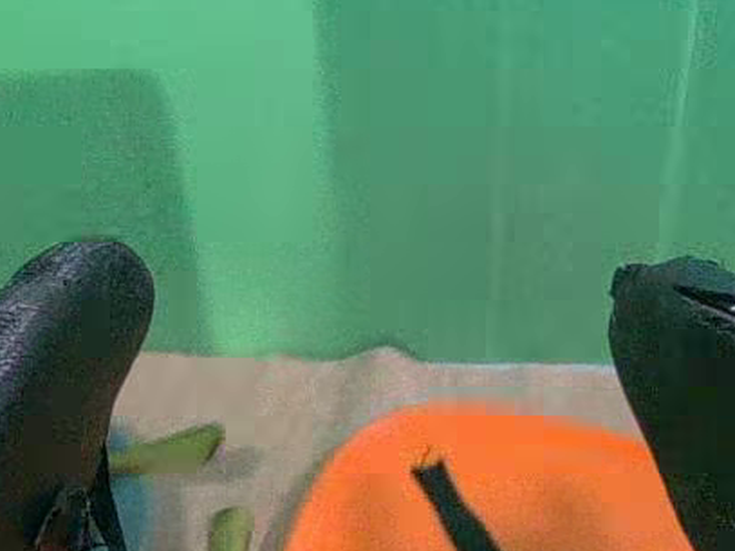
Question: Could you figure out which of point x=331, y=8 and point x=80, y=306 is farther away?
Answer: point x=331, y=8

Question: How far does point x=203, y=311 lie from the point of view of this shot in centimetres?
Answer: 44.4 centimeters

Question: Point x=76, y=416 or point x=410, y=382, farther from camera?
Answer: point x=410, y=382

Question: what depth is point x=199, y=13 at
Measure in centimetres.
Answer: 35.9 centimeters

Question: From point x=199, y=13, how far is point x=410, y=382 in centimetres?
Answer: 23.2 centimeters

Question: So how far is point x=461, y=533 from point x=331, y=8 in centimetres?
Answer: 25.1 centimeters

